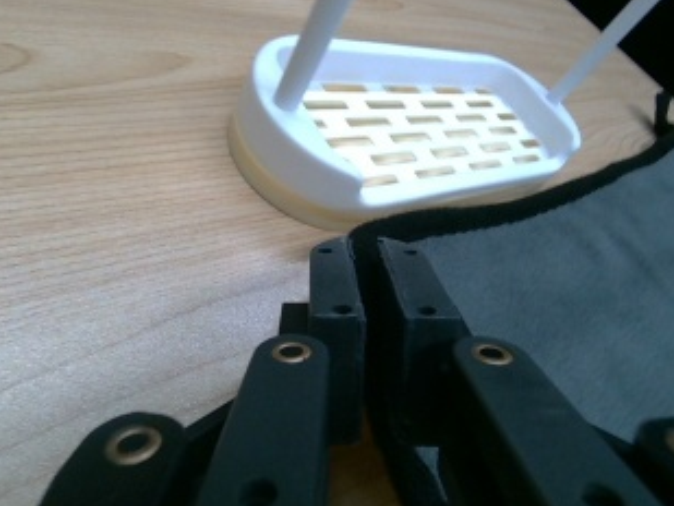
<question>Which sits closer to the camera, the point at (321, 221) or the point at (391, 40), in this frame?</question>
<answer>That's the point at (321, 221).</answer>
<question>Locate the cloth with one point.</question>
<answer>(618, 286)</answer>
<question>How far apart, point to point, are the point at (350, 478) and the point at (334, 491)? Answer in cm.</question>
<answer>About 0.4 cm.</answer>
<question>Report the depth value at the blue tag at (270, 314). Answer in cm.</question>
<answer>The camera can't see the blue tag from here.</answer>
